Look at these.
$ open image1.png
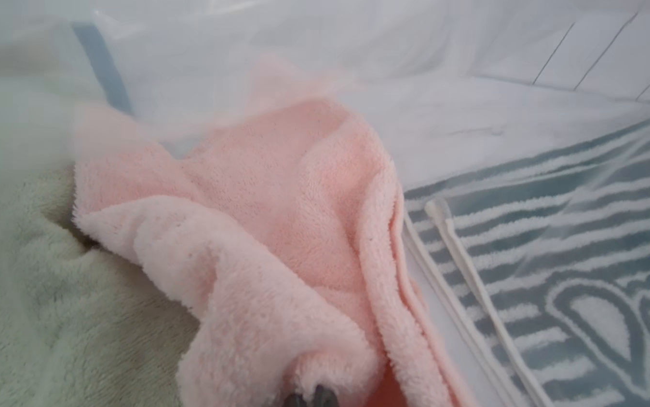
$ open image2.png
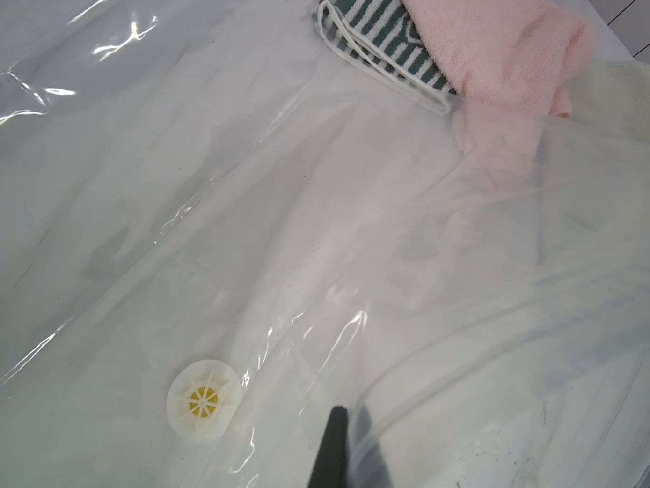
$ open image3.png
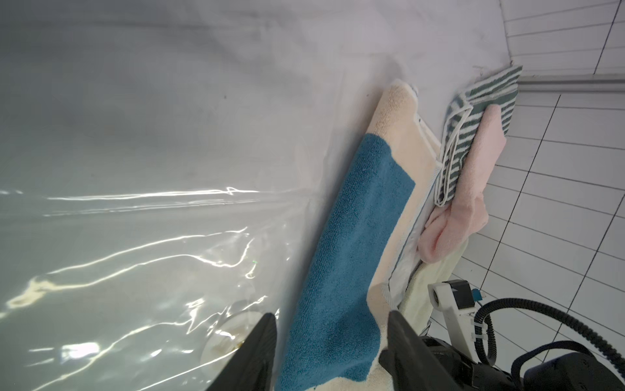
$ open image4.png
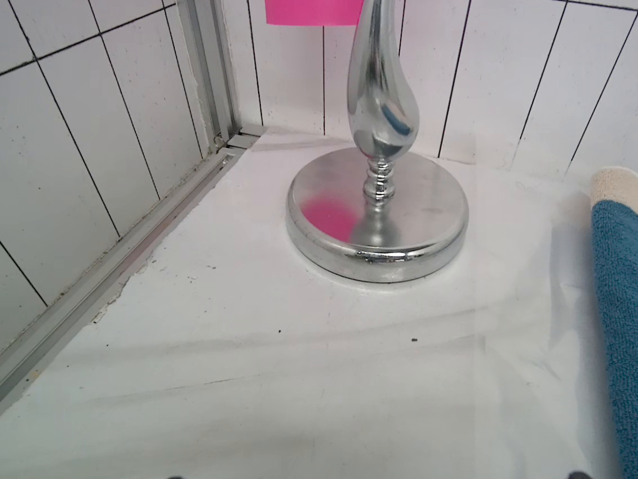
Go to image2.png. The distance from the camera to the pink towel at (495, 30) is 13.2 inches.
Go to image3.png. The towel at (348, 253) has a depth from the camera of 8.7 inches.
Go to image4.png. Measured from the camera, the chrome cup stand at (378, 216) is 11.1 inches away.
